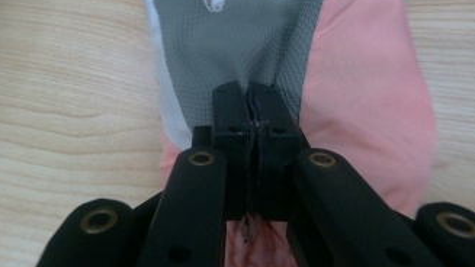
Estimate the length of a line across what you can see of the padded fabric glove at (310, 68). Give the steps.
Actual size ~ 11.4 cm
Edges: (157, 68), (417, 68)
Apparent size = 417 - 157 = 260 px
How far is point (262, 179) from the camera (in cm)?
8.0
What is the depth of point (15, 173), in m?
0.15
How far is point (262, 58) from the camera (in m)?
0.15
